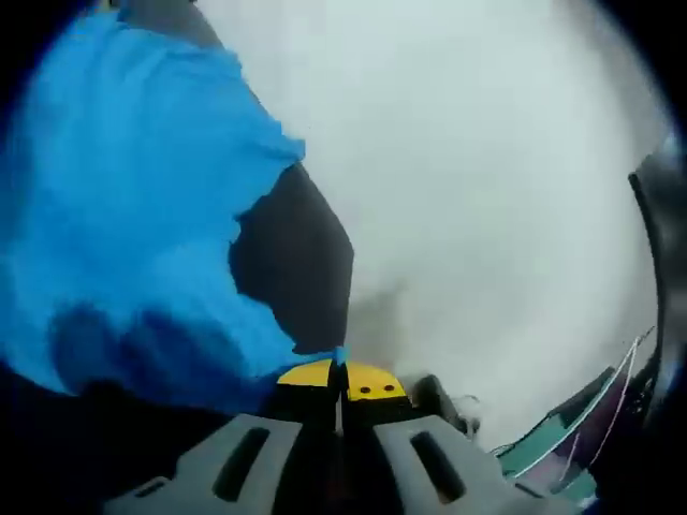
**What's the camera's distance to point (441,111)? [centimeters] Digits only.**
47.4

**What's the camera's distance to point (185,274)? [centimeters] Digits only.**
13.5

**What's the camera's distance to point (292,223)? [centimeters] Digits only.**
35.6

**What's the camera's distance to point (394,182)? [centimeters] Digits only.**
57.5

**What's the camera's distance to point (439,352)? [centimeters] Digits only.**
80.3

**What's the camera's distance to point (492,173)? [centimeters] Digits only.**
51.9

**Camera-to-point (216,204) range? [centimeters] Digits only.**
19.8

